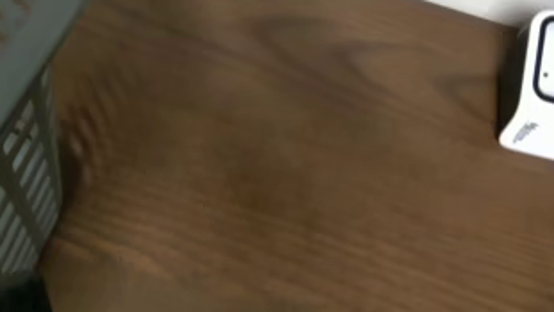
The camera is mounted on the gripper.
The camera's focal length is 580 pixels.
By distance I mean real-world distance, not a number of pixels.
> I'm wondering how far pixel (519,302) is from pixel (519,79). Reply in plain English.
About 20.0 cm, straight-line.
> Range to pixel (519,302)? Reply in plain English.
It's 49.6 cm away.
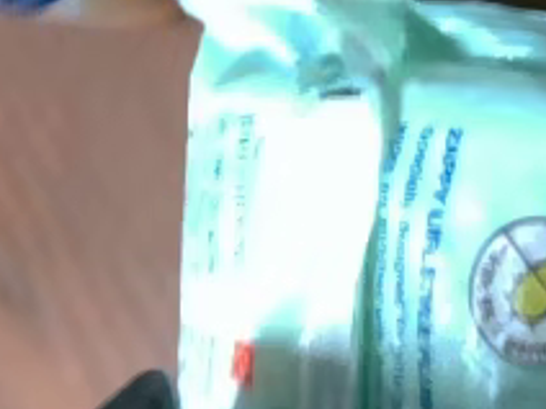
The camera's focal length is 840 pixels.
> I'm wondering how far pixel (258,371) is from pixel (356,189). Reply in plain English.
About 2.1 cm, straight-line.
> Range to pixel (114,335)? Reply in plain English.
It's 17.3 cm away.
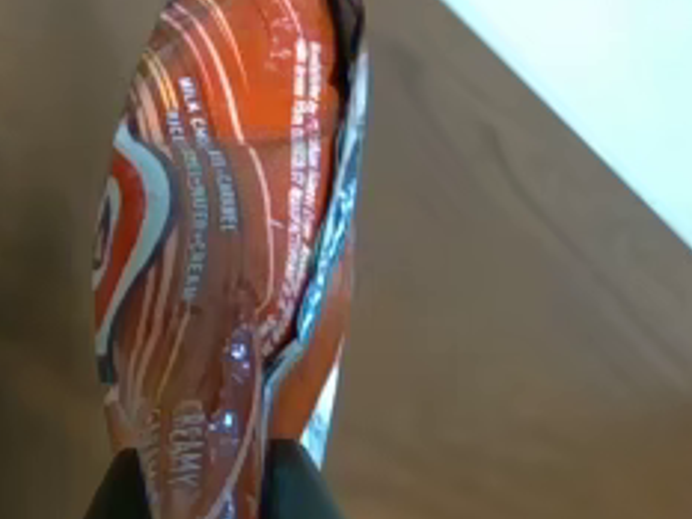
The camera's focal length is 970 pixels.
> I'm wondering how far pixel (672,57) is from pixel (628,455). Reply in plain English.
About 22.7 cm, straight-line.
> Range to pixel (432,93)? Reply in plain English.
It's 51.7 cm away.
